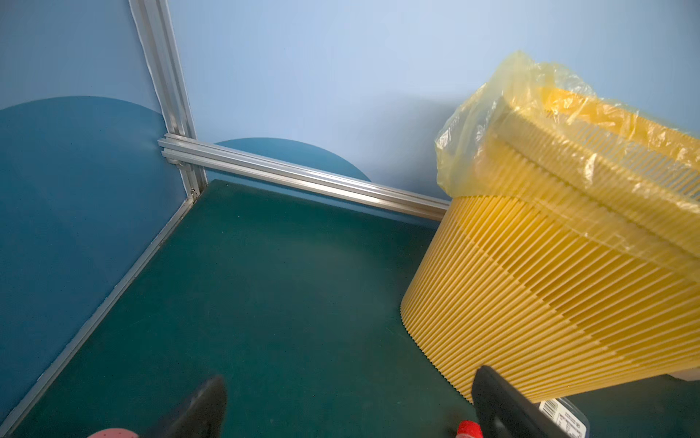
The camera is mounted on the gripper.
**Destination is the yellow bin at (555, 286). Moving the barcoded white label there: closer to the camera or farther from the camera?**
Closer.

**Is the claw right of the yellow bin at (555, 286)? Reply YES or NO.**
NO.

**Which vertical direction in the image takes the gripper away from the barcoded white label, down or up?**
Up.

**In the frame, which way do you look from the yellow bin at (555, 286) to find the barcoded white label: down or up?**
Down.

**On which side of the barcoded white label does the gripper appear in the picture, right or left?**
Left.

